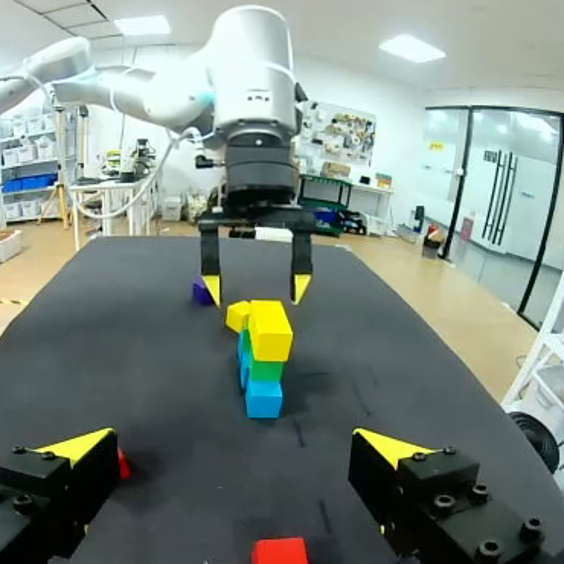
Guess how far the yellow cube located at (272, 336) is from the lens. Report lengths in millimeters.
Measured from the camera, the yellow cube located at (272, 336) is 272 millimeters away.

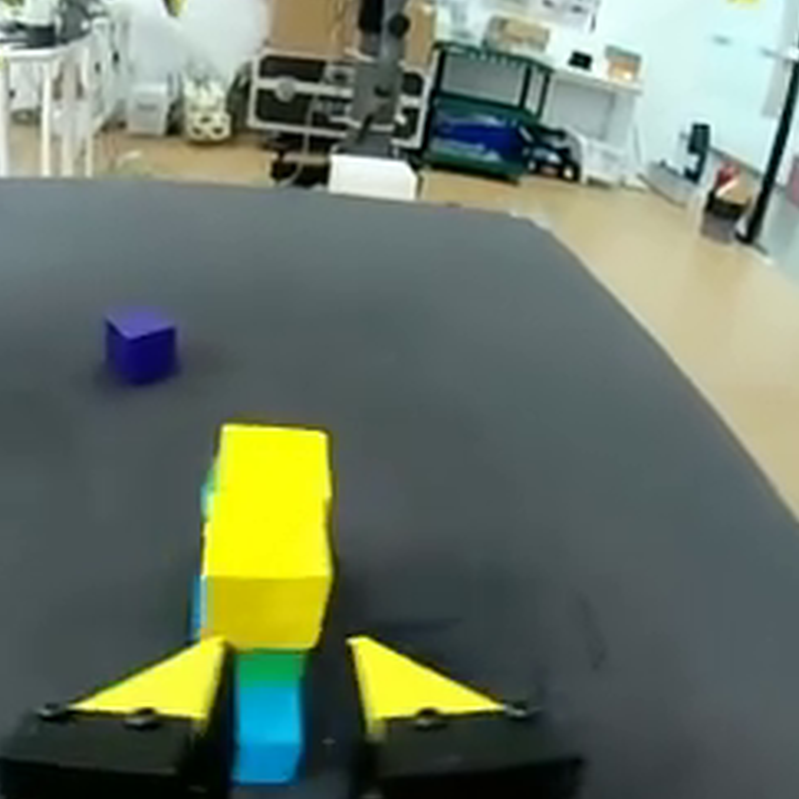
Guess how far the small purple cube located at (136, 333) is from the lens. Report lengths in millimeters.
Measured from the camera, the small purple cube located at (136, 333) is 365 millimeters away.

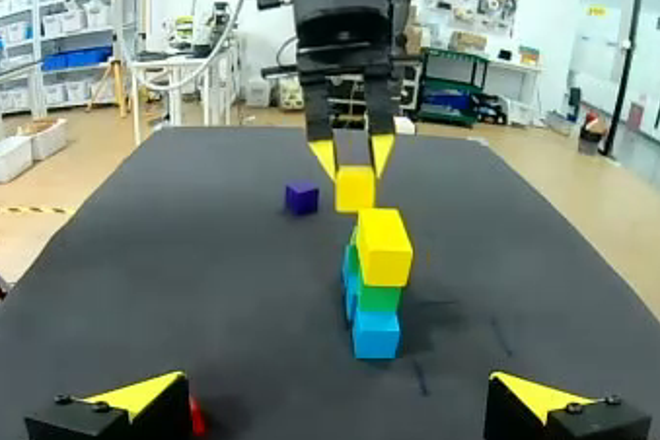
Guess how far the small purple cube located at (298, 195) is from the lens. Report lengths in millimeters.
Measured from the camera, the small purple cube located at (298, 195) is 476 millimeters away.

